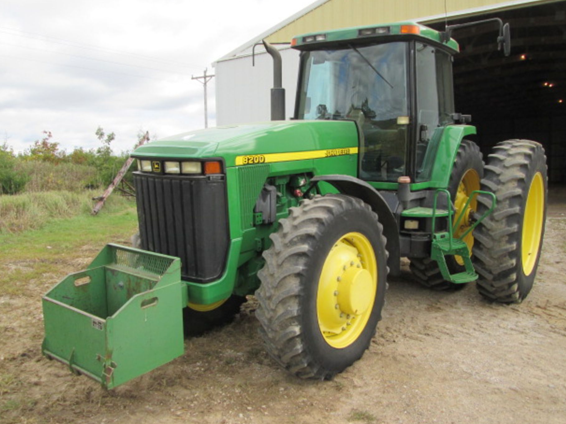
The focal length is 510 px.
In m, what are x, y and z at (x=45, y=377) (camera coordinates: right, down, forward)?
(-1.61, 1.13, 3.47)

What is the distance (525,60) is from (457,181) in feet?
42.9

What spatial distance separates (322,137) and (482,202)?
168 centimetres

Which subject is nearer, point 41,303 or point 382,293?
point 382,293

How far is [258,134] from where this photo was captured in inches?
135

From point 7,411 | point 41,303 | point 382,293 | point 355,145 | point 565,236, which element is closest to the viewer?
point 7,411

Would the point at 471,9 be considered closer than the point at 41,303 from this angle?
No

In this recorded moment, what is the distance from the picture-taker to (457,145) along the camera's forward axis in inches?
187

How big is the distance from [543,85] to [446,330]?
1851cm

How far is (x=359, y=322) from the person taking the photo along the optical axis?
359 centimetres

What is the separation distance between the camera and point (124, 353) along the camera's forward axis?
268 cm

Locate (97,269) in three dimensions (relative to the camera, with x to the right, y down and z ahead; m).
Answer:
(-1.21, 0.37, 3.34)

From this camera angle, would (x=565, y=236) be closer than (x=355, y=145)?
No

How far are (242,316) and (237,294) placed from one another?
2.99 feet

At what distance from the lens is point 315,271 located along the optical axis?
3084 mm

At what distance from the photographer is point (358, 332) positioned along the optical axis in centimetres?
355

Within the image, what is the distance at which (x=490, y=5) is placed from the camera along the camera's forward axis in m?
9.19

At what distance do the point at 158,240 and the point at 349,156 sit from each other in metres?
1.73

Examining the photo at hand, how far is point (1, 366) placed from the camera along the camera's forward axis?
3655mm

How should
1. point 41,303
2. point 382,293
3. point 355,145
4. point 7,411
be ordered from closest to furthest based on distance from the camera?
point 7,411
point 382,293
point 355,145
point 41,303

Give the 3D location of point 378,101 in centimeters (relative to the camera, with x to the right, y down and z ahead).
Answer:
(81, -94, 436)

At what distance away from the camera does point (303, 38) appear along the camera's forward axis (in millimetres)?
4549

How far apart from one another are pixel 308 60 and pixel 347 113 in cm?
65
